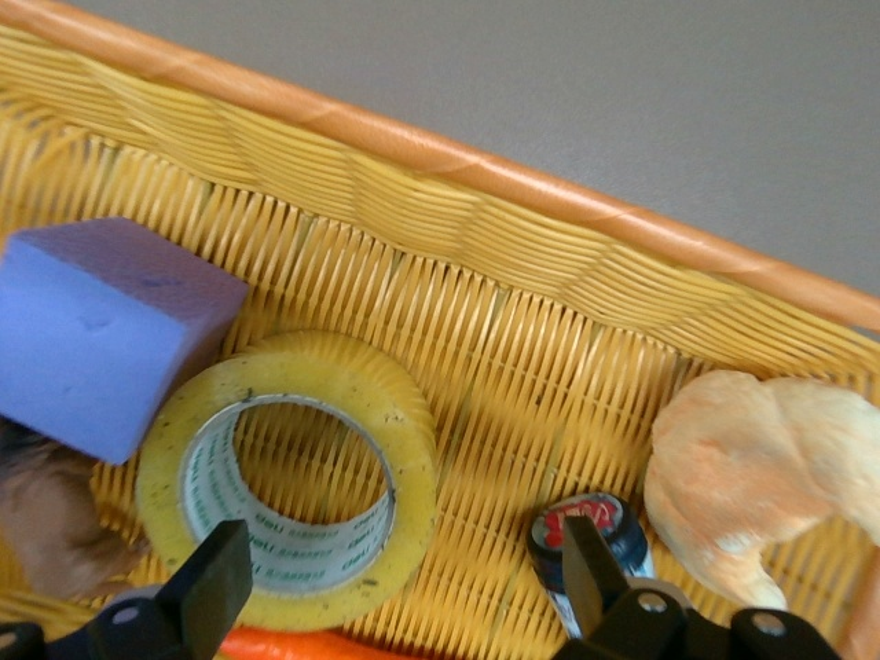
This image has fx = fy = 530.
**Which object has less sideways clearance from the picture's right border, the purple cube at (x=114, y=315) or the tape?**
the tape

**When the gripper slides sideways to push the purple cube at (x=114, y=315), which side of the gripper leads, right or left, from the camera's view?**
left

